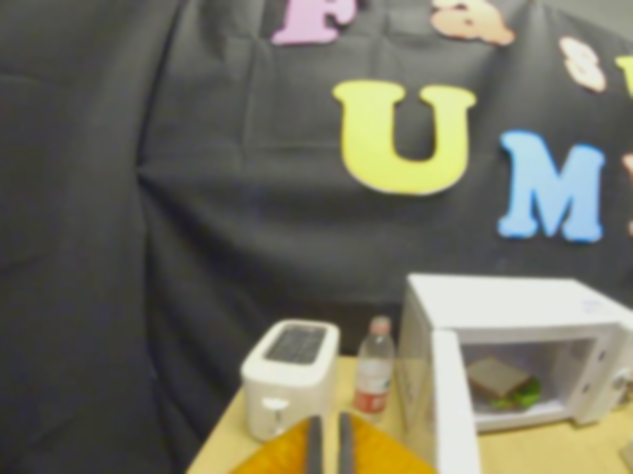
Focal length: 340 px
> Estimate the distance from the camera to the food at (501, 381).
About 520 mm.
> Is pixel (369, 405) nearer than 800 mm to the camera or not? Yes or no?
yes
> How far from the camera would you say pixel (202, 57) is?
It's 745 mm away.
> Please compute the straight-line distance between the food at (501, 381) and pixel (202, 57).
About 1141 mm.
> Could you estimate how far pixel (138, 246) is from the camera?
Maybe 748 mm.
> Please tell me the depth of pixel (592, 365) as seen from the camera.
About 400 mm from the camera.
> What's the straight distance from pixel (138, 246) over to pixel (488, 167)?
Straight line: 910 mm.
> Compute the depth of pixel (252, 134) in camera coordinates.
It's roughly 764 mm from the lens.
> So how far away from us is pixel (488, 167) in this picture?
I'd say 749 mm.
